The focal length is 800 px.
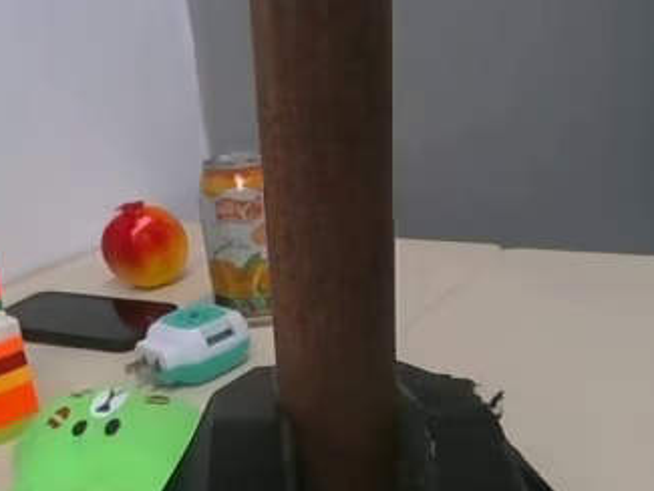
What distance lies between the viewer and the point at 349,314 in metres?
0.078

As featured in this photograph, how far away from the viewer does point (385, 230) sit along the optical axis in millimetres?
79

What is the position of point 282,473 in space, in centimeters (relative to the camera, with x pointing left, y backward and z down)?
(0.4, -7.0, 2.1)

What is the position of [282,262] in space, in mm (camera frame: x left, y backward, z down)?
(4, -80, 2)

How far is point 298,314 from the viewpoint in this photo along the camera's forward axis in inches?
3.12

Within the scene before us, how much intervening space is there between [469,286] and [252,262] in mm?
162

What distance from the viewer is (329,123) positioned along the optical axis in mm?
75

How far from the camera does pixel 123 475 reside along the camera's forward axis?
318 mm

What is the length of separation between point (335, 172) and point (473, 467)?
0.100ft

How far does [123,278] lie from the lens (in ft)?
2.178

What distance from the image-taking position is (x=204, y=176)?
557 mm

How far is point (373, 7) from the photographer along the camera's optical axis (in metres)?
0.074

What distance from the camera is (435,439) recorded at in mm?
77

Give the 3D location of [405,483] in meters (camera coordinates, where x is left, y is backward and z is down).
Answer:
(-0.008, -0.081, 0.025)

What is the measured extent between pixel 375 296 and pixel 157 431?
279mm
